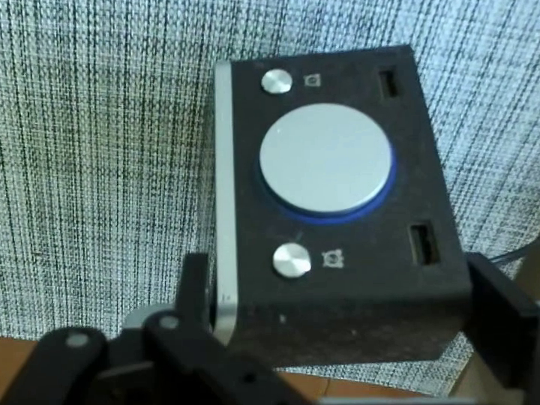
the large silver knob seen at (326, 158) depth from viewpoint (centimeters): 15.6
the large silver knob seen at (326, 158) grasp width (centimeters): 3.7
